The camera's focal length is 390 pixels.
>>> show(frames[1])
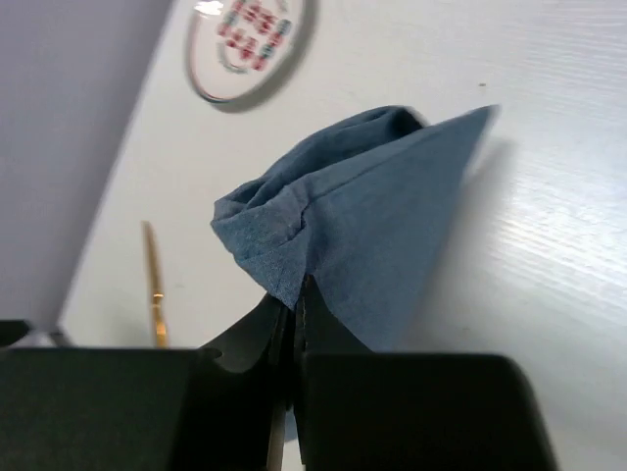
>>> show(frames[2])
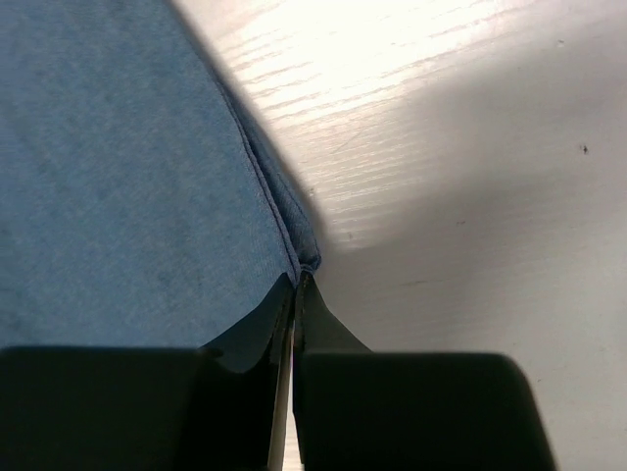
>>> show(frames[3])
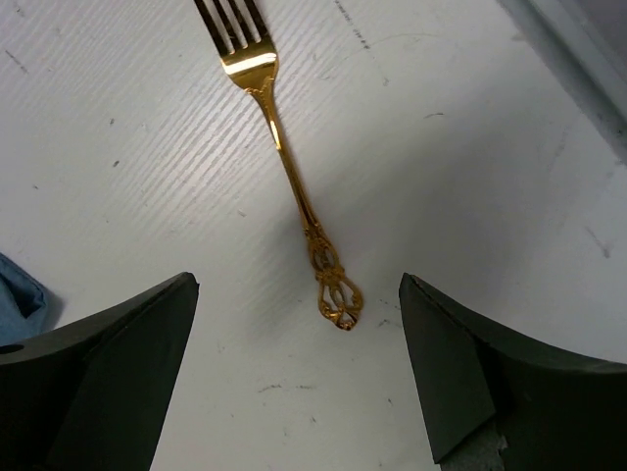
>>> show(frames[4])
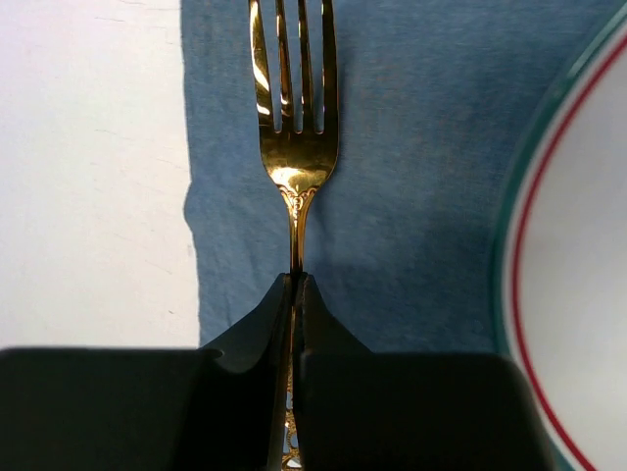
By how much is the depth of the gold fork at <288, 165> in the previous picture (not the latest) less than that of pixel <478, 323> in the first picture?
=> 97 mm
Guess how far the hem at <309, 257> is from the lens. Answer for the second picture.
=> 154 mm
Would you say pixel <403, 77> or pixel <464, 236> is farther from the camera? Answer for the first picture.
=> pixel <403, 77>
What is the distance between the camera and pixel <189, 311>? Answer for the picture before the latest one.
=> 144 mm
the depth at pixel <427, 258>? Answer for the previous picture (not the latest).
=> 211 mm
